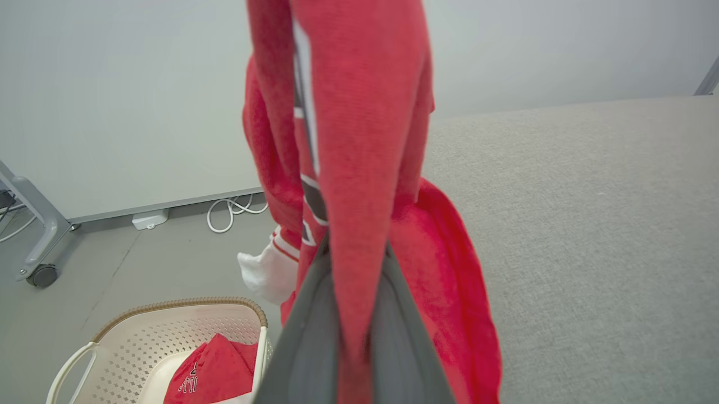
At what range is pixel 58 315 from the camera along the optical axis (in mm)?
621

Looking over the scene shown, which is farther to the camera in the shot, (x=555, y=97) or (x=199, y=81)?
(x=555, y=97)

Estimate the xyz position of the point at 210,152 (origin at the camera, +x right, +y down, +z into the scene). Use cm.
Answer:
(-39.3, -12.6, 72.9)

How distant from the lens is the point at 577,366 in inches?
6.96

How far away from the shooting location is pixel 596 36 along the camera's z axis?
0.687m

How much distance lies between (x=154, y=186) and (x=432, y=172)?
78.2 centimetres

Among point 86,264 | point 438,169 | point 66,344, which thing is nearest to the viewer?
point 438,169

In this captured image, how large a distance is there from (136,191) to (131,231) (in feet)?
0.524

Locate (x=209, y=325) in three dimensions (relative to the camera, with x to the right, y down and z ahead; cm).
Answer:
(-26.9, 22.9, 49.2)

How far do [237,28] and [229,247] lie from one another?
0.538 m

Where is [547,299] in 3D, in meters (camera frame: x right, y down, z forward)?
(0.149, 0.079, 0.210)

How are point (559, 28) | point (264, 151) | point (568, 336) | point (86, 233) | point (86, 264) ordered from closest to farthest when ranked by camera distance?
1. point (264, 151)
2. point (568, 336)
3. point (559, 28)
4. point (86, 264)
5. point (86, 233)

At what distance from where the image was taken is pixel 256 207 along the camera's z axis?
87.3 cm

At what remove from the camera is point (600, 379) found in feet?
0.555

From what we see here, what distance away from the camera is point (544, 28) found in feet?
2.156

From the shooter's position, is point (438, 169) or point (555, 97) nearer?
point (438, 169)

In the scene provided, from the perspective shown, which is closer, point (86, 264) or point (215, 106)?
point (215, 106)

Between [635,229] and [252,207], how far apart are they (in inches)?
34.11

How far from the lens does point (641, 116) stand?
408mm

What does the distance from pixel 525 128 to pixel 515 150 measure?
7.7 cm

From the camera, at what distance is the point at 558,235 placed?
248mm

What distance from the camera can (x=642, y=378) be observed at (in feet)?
0.541

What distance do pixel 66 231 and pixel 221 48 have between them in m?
0.734
